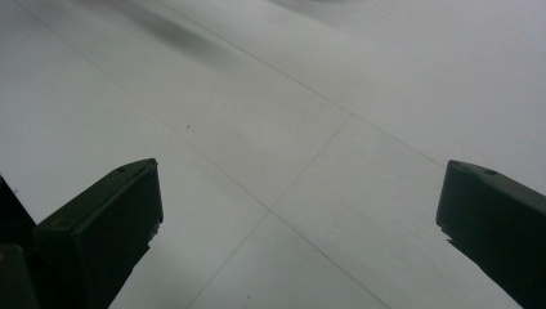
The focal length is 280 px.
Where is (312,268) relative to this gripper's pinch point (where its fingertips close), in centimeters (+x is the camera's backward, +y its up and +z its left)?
(-5.1, -6.0, -1.4)

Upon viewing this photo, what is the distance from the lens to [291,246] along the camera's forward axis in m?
0.169

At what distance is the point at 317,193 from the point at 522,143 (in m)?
0.139

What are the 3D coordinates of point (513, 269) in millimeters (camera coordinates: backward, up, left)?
(-67, -28, -58)

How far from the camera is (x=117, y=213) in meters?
0.067

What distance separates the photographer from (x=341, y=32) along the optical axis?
242mm

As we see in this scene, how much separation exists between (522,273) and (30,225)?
10.11 inches

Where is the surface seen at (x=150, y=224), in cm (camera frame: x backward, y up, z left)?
(-8.1, -2.0, 3.5)

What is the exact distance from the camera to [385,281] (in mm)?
157

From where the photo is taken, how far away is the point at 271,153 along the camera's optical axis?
0.198 meters

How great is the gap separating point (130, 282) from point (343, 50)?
0.228 m

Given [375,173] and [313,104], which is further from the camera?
[313,104]

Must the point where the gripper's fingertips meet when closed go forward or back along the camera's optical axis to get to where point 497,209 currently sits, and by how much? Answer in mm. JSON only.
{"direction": "back", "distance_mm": 42}

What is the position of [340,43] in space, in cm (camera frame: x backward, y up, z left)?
(-23.6, 9.4, -5.8)

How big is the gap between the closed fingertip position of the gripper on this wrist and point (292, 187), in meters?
0.075

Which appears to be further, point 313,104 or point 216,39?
point 216,39

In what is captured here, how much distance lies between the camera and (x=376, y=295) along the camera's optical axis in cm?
15.4

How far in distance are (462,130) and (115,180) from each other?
210 millimetres

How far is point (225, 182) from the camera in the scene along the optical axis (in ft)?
0.628

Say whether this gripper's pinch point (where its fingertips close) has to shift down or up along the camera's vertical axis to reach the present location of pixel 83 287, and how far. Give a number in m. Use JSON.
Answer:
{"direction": "down", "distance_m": 0.021}

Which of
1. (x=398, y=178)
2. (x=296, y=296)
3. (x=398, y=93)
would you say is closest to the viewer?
(x=296, y=296)

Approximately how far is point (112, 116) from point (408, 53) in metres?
0.245

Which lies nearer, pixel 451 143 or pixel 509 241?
pixel 509 241

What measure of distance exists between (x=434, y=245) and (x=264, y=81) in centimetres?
16.3

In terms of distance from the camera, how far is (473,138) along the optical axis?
0.188m

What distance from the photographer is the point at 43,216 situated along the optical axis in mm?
193

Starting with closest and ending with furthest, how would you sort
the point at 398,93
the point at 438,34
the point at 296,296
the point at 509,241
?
the point at 509,241 < the point at 296,296 < the point at 398,93 < the point at 438,34
